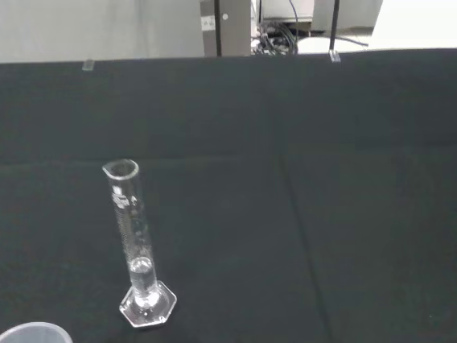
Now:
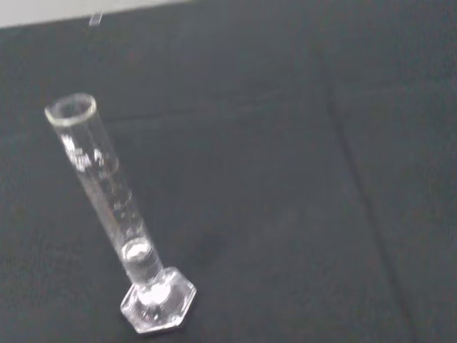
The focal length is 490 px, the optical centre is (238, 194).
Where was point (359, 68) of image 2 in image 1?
[304, 136]
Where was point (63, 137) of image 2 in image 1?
[114, 187]
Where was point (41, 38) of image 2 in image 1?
[38, 77]
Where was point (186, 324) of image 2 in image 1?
[168, 322]
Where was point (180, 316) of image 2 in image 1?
[165, 317]
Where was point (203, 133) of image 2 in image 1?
[182, 176]
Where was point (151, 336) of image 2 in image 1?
[143, 329]
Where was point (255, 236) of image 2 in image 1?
[221, 260]
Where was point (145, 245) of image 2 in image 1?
[148, 262]
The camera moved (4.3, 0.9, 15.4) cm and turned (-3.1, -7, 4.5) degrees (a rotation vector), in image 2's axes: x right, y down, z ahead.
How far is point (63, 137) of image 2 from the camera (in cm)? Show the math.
Same point in image 1: (114, 187)
Lens distortion: small
Without the rotation = (114, 187) rotated by (3.1, 7, -4.5) degrees = (175, 168)
Disparity in x = 175 - 63 = 112 px
Pixels from centre = 175 - 238 = -63 px
Depth = (focal length * move right - pixels from centre * move ahead) / disparity = (490 * 4.3 - (-63) * 15.4) / 112 = (2107 - (-970.2)) / 112 = 3077.2 / 112 = 27.5 cm
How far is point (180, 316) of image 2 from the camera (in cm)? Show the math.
Same point in image 1: (165, 317)
Lens distortion: small
Without the rotation = (165, 317) rotated by (3.1, 7, -4.5) degrees = (234, 291)
Disparity in x = 234 - 180 = 54 px
Pixels from centre = 234 - 238 = -4 px
Depth = (focal length * move right - pixels from centre * move ahead) / disparity = (490 * 4.3 - (-4) * 15.4) / 54 = (2107 - (-61.6)) / 54 = 2168.6 / 54 = 40.2 cm
